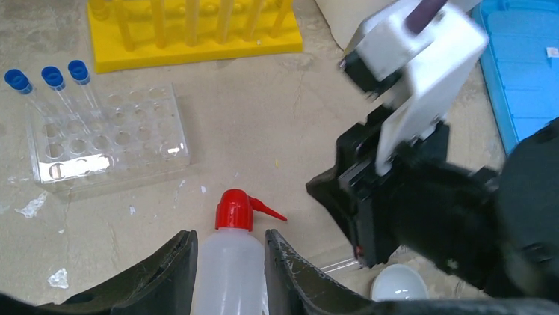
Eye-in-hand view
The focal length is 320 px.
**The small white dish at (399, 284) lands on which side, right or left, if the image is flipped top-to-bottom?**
Right

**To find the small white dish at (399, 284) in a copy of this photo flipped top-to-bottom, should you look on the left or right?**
Right

